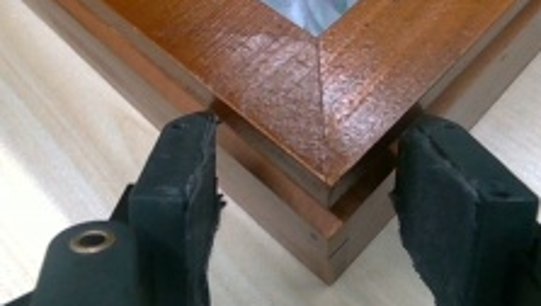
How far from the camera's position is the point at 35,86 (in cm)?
19.3

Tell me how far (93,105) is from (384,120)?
0.425 ft

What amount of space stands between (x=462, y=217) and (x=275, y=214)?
0.172 ft

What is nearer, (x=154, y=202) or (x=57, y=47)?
(x=154, y=202)

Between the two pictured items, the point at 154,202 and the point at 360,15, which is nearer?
the point at 154,202

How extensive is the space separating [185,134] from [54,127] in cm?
11.4

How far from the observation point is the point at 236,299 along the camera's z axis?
153 millimetres

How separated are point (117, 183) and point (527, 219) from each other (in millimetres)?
132

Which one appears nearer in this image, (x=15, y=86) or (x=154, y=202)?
(x=154, y=202)

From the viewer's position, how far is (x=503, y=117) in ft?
0.551

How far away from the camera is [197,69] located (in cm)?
9.1

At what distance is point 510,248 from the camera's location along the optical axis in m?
0.072

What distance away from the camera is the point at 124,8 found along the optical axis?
97mm

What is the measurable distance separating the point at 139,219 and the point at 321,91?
3.7 centimetres

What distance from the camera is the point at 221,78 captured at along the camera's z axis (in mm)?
90

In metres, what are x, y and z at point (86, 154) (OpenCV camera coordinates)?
(-0.063, 0.000, 0.178)

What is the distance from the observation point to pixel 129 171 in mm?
174

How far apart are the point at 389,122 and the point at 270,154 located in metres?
0.020

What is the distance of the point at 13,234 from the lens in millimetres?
169

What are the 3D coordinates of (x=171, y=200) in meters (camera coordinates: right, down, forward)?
(-0.013, 0.006, 0.070)

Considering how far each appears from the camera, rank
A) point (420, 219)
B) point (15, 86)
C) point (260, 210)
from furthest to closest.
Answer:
point (15, 86), point (260, 210), point (420, 219)

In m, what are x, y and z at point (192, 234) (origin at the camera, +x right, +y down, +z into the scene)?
(-0.011, 0.011, 0.075)

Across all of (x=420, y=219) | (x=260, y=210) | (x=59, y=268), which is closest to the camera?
(x=59, y=268)
